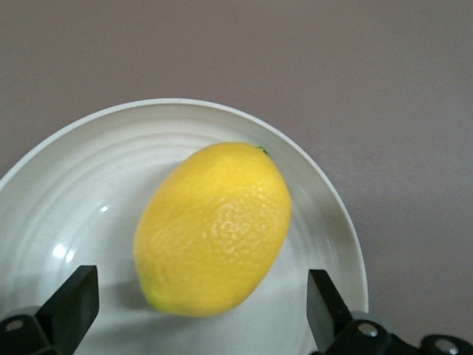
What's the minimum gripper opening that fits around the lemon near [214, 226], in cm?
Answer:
7.7 centimetres
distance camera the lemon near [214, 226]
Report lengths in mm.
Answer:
133 millimetres
